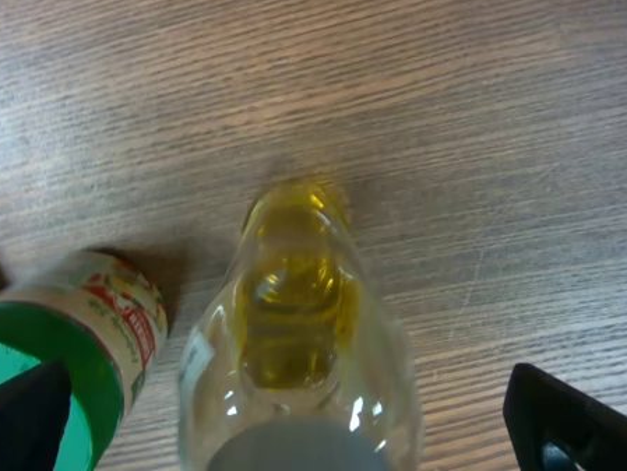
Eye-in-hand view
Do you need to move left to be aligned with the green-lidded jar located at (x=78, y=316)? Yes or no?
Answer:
yes
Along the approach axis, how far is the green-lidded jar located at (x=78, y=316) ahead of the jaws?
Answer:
Roughly 5.1 centimeters ahead of the tips.
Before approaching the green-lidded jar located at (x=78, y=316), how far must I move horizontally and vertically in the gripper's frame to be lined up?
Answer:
It's 7.0 centimeters to the left and 2.1 centimeters down.
